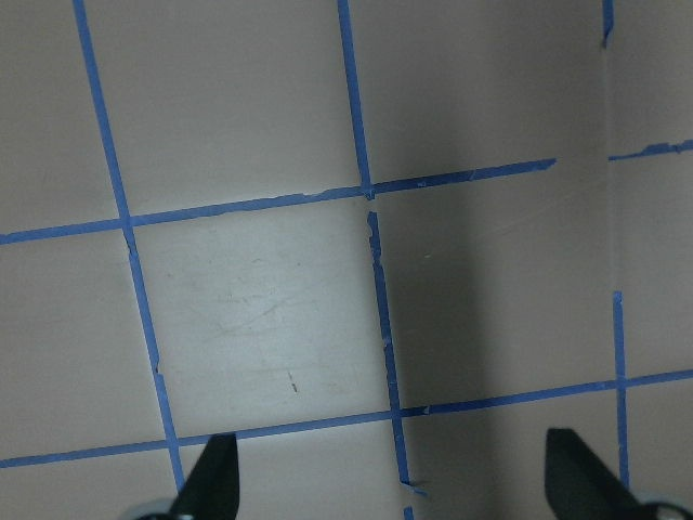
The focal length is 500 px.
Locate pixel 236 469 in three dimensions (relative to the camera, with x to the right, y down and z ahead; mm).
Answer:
(-33, 60, 145)

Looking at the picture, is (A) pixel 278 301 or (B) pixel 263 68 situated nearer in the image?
(B) pixel 263 68

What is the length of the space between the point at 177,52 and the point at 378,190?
0.23 m

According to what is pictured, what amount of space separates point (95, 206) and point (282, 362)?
0.801ft

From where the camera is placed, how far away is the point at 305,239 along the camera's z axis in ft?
1.67

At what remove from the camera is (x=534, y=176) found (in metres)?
0.50

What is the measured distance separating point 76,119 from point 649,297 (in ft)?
1.98

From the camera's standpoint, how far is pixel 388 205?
19.81 inches

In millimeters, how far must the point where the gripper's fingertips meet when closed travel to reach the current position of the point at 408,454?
425

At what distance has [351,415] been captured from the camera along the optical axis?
543 mm

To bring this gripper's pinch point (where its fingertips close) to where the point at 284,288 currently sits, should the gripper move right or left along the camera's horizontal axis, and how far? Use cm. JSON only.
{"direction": "left", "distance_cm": 8.0}

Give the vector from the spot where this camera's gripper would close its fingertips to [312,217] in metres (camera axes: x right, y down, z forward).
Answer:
(-0.050, -0.103, 0.344)

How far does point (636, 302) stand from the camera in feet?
1.73

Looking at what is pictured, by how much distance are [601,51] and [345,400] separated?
1.418 feet

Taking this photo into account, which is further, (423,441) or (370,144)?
(423,441)

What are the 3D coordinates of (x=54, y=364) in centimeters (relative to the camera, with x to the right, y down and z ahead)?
(-31.0, 10.8, 52.7)

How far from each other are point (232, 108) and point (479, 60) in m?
0.24

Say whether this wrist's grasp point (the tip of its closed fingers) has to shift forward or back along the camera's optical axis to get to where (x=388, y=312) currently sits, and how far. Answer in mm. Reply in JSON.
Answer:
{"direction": "forward", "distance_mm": 363}

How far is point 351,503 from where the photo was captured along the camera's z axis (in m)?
0.56

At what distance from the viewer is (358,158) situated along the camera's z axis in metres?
0.49

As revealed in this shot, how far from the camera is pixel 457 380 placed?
0.54 m

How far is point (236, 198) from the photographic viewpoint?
1.638ft

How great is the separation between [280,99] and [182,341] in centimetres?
26.7

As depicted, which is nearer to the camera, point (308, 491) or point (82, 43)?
point (82, 43)

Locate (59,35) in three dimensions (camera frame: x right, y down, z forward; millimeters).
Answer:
(-272, -213, 468)
